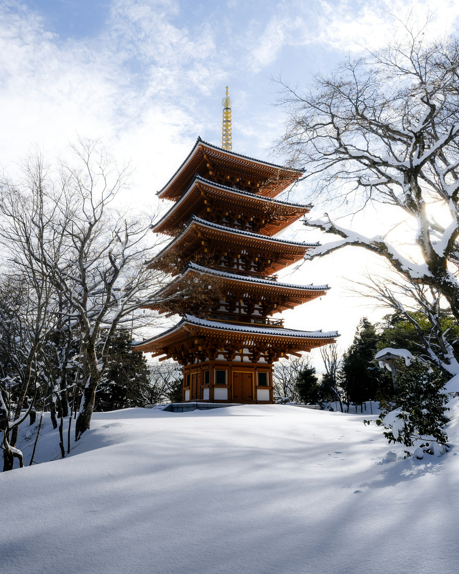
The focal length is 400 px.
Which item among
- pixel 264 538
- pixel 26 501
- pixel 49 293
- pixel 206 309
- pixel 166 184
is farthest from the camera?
pixel 166 184

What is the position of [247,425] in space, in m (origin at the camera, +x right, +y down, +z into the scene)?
(0.42, 3.21, 9.59)

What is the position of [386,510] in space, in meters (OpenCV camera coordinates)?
(1.47, 2.09, 3.94)

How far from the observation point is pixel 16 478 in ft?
16.3

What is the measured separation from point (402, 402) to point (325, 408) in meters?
32.2

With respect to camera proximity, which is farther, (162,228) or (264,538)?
(162,228)

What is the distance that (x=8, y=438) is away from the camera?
7347 mm

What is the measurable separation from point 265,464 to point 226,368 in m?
12.5

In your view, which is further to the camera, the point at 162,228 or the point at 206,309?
the point at 162,228

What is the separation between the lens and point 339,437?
28.1 feet

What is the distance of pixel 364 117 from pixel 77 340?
502 inches

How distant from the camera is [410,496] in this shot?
14.0 feet

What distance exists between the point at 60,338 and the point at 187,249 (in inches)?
294

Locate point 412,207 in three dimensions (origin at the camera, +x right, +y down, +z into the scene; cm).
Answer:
(356, -156, 780)

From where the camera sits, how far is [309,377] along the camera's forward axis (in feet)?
119

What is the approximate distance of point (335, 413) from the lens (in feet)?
56.5

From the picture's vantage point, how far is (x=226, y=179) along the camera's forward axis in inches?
835

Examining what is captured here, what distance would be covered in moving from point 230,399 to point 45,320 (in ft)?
37.5

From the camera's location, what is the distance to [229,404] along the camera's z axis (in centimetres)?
1713

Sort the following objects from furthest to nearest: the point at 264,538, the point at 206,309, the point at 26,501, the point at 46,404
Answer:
the point at 206,309, the point at 46,404, the point at 26,501, the point at 264,538

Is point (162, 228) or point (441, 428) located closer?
point (441, 428)

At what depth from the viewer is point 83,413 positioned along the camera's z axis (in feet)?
35.9

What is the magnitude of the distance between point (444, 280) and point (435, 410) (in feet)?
7.25
